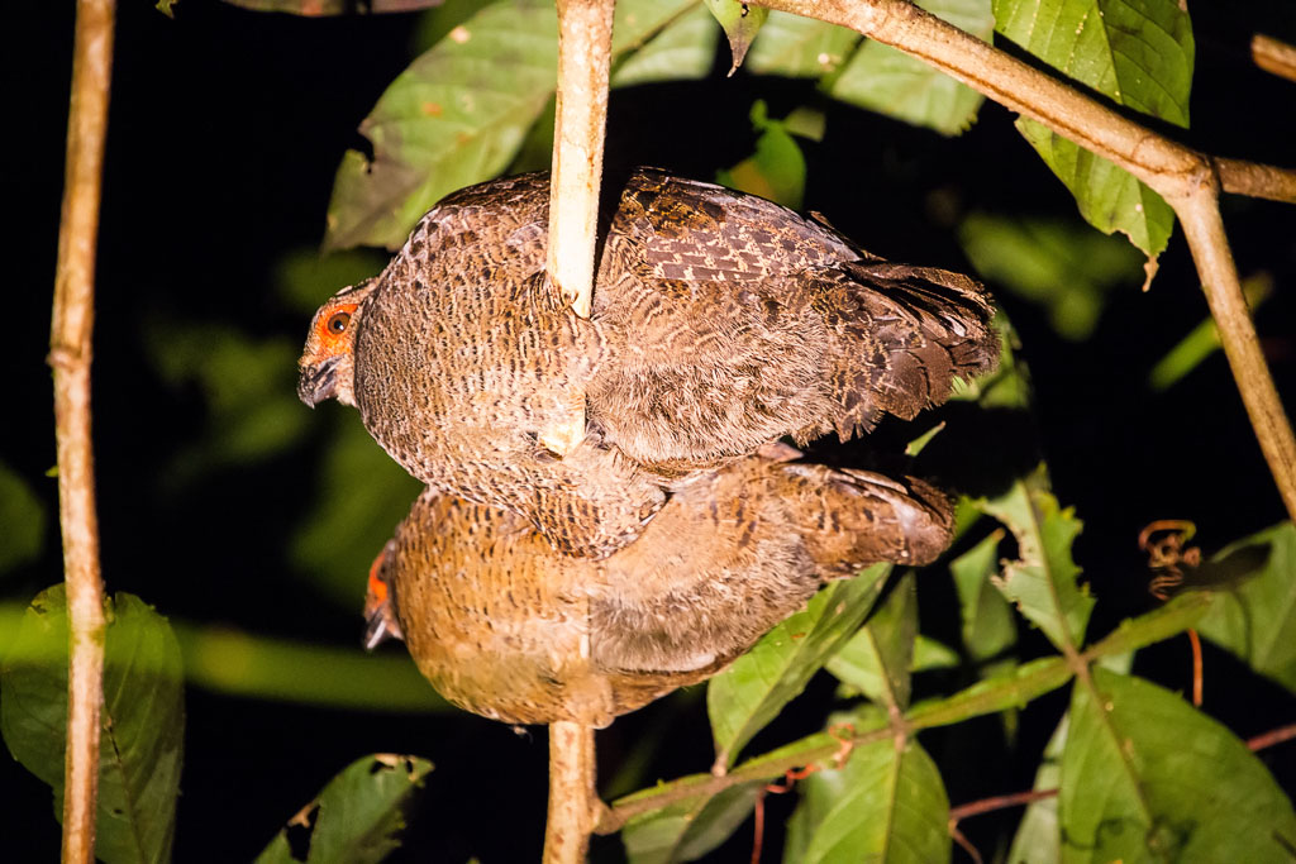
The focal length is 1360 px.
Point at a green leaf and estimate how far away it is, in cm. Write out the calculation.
Location: (787, 662)
Endpoints: (711, 735), (882, 563)
Span in the image = sqrt((882 - 711)^2 + (735 - 563)^2) = 243 px
True span ≈ 8.2 cm
Distance from the camera = focal length * true span / span in the image = 1360 * 8.2 / 243 = 45.9 cm
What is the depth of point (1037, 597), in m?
0.49
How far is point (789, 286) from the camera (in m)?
0.40
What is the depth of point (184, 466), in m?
0.58
